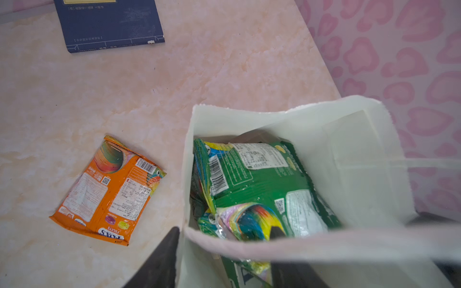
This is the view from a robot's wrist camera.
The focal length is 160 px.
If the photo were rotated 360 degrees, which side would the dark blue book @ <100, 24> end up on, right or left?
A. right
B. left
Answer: B
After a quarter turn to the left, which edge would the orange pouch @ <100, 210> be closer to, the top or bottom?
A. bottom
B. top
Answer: A
